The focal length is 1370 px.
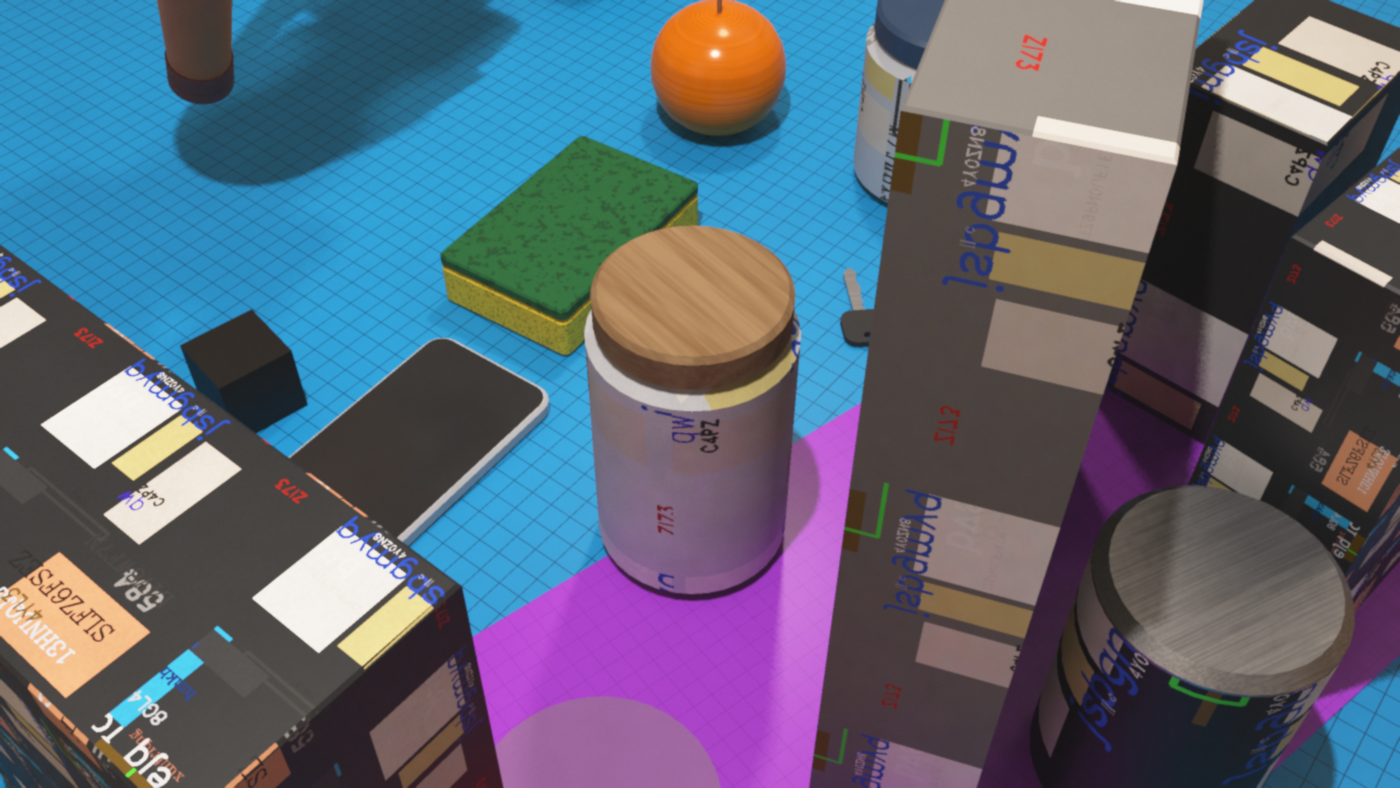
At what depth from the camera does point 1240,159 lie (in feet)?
1.609

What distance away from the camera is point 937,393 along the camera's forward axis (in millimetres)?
314

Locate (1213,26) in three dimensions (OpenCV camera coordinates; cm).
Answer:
(30.0, -21.5, 80.2)

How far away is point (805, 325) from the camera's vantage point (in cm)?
62.7

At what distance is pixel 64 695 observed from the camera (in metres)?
0.232

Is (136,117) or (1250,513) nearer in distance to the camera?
(1250,513)

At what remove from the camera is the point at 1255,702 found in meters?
0.376

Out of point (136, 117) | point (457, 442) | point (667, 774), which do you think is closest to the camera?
point (667, 774)

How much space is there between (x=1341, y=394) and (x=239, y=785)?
1.033 ft

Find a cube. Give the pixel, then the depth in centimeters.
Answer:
(246, 371), 55.9 centimeters

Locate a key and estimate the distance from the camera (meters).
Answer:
[857, 316], 0.626 meters

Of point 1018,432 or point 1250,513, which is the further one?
point 1250,513

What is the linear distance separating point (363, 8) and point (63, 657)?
63.9 centimetres

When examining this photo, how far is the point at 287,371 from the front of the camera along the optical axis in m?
0.572

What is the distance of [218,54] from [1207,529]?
0.467 m

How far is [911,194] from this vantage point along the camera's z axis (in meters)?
0.277

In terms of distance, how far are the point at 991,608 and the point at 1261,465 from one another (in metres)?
0.122

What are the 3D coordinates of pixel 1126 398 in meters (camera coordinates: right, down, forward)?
(0.184, 0.002, 0.593)

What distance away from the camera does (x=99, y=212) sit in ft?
2.227
